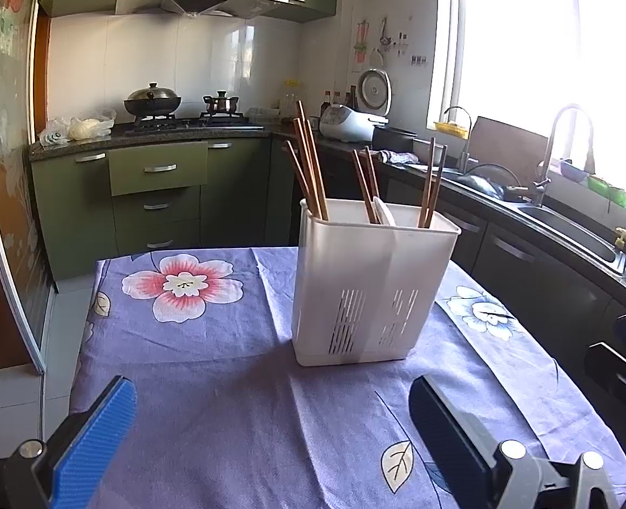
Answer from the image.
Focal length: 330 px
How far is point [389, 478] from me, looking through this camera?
0.218 m
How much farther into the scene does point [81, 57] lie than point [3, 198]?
0.573 m
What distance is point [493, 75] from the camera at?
1.270 m
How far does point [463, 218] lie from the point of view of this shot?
0.881 m
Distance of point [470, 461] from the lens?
0.065 m
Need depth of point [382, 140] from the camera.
1.363 m
